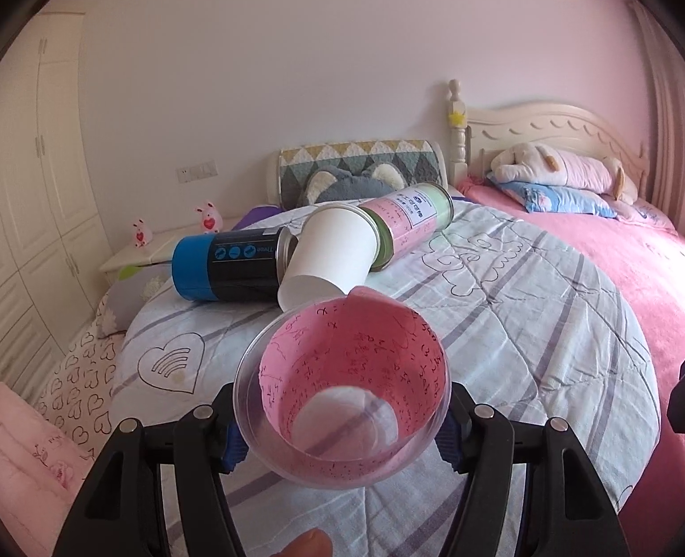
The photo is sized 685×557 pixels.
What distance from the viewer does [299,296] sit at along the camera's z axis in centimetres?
18.4

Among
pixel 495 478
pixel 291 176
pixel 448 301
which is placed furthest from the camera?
pixel 291 176

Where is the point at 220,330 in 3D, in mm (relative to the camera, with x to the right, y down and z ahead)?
(-100, 42, 207)

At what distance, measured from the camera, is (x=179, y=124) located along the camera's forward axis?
1105 millimetres

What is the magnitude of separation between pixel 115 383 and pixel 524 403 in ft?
0.976

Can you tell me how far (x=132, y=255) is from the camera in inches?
45.95

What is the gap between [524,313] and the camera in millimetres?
188

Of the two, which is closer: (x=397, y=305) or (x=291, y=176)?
(x=397, y=305)

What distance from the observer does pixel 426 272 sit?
26.1cm

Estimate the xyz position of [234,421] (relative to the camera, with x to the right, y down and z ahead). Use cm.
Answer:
(-3.3, 4.4, 7.2)

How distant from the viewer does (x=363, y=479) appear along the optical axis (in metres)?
0.060

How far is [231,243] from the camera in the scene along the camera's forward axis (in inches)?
8.56

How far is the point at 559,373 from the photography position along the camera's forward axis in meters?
0.129

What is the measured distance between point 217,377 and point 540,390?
0.209 metres

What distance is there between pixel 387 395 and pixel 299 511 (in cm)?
7.0

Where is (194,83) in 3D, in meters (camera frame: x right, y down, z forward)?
(-0.758, -1.011, 0.993)

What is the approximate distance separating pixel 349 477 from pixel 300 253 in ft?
0.517

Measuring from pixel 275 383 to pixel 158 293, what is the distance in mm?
276

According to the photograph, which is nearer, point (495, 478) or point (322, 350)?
point (495, 478)

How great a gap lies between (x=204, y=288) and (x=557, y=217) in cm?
113.1

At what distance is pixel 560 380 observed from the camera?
0.125 metres

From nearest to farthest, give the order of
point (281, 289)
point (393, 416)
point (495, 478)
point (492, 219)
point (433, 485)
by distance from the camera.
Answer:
point (495, 478) → point (433, 485) → point (393, 416) → point (281, 289) → point (492, 219)

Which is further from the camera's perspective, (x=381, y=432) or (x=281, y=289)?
(x=281, y=289)
